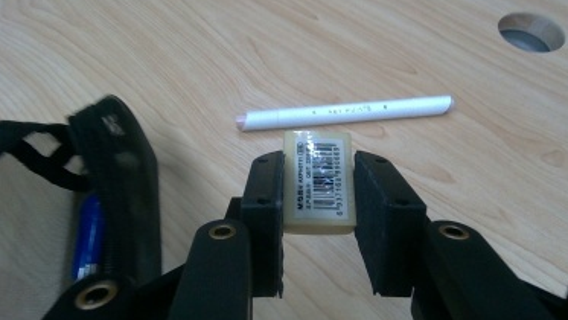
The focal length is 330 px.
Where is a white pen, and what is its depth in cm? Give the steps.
Position in the image: (433, 105)
Edges: (236, 122), (453, 104)
Apparent size = sqrt((453 - 236)^2 + (122 - 104)^2) = 218 px
Real size ≈ 14.4 cm
Depth = focal length * real size / apparent size = 330 * 14.4 / 218 = 21.8 cm
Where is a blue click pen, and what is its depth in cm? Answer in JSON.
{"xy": [92, 220], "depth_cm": 18.8}
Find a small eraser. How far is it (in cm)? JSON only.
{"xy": [319, 169], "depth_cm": 10.4}
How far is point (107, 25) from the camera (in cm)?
29.1
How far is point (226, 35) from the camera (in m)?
0.278
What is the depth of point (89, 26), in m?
0.291
